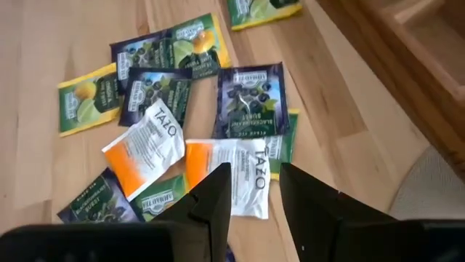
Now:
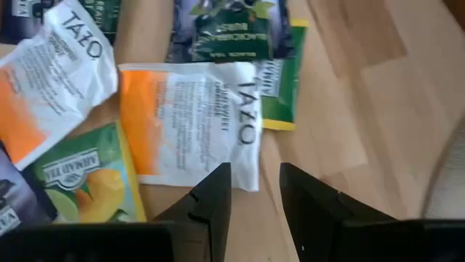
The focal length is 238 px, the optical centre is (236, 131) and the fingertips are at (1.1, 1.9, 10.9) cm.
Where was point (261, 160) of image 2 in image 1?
[269, 198]
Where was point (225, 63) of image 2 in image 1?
[247, 139]
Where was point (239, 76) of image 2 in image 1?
[256, 147]
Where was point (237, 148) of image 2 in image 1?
[254, 191]
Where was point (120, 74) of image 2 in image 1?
[186, 145]
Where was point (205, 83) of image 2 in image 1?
[236, 151]
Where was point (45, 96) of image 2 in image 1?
[145, 158]
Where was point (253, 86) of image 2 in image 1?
[264, 153]
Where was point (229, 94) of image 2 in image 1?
[249, 157]
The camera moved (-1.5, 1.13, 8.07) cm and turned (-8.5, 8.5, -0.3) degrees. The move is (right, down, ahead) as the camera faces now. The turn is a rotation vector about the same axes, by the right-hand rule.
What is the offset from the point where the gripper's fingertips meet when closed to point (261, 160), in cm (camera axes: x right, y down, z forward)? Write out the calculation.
Match in image 1: (269, 198)
Lens distortion: small
Without the rotation = (269, 198) rotated by (8.5, -8.5, 0.3) degrees = (233, 161)
Disparity in x = 233 - 261 = -28 px
Pixels from centre = 233 - 236 = -3 px
Depth = (focal length · move right - pixels from centre · move ahead) / disparity = (238 · (-1.5) - (-3) · 8.07) / (-28) = (-357 - (-24.21)) / (-28) = -332.79 / (-28) = 11.9 cm
Right of the camera = (x - centre x) · depth / focal length = (261 - 236) · 11.9 / 238 = 1.2 cm
Down from the camera = (y - centre y) · depth / focal length = (160 - 131) · 11.9 / 238 = 1.5 cm
Offset = (right, down, depth) - fingertips = (1.2, 1.5, 11.9) - (1.1, 1.9, 10.9) = (0.1, -0.4, 1.0) cm
Would closing now pinch that exact spot? maybe
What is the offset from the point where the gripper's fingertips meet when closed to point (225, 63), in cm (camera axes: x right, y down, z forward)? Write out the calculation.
Match in image 1: (247, 139)
Lens distortion: small
Without the rotation = (247, 139) rotated by (8.5, -8.5, 0.3) degrees = (212, 103)
Disparity in y = 103 - 63 = 40 px
Pixels from centre = 103 - 131 = -28 px
Depth = (focal length · move down - pixels from centre · move ahead) / disparity = (238 · 1.13 - (-28) · 8.07) / 40 = (268.94 - (-225.96)) / 40 = 494.9 / 40 = 12.4 cm
Right of the camera = (x - centre x) · depth / focal length = (225 - 236) · 12.4 / 238 = -0.6 cm
Down from the camera = (y - centre y) · depth / focal length = (63 - 131) · 12.4 / 238 = -3.5 cm
Offset = (right, down, depth) - fingertips = (-0.6, -3.5, 12.4) - (1.1, 1.9, 10.9) = (-1.7, -5.4, 1.5) cm
Would closing now pinch that exact spot? no
